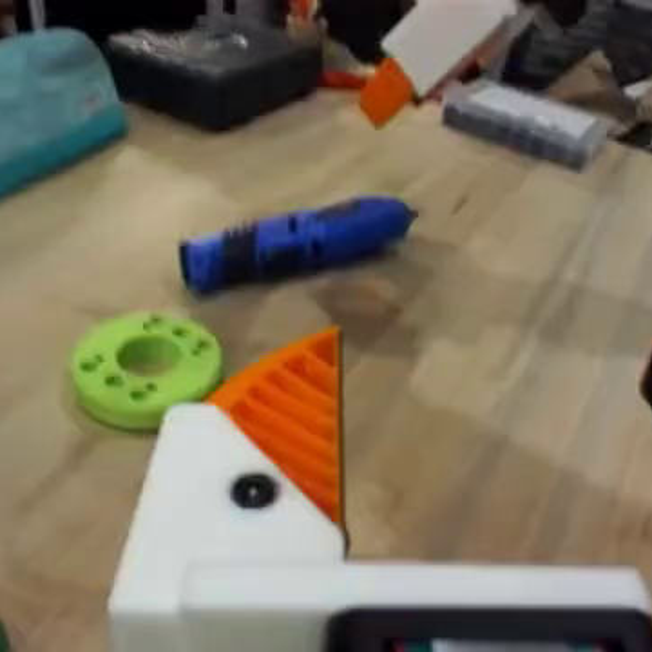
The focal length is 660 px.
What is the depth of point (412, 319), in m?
0.498
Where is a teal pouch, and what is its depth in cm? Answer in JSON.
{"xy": [9, 109], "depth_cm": 55.1}
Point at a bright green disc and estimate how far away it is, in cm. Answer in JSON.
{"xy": [147, 359], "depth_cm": 41.5}
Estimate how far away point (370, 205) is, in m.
0.538
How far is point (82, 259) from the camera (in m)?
0.500
